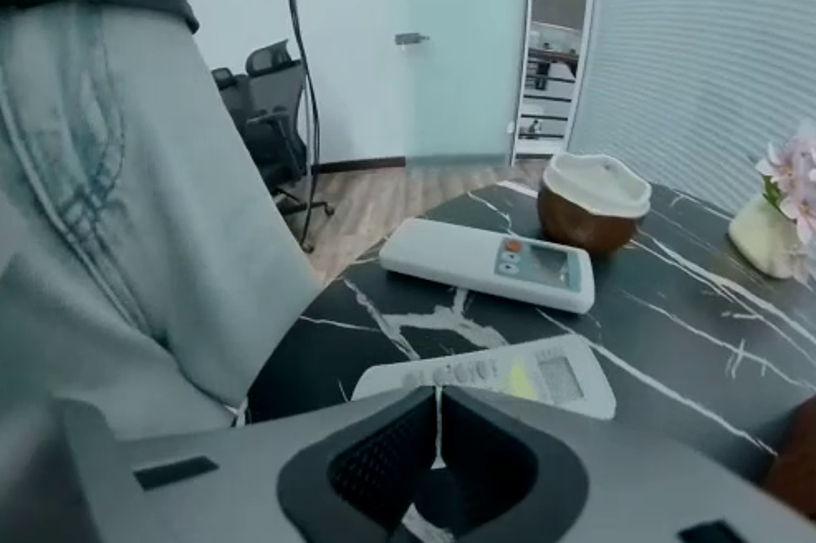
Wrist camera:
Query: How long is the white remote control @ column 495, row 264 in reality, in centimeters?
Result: End to end, the white remote control @ column 495, row 264 spans about 16.2 centimetres.
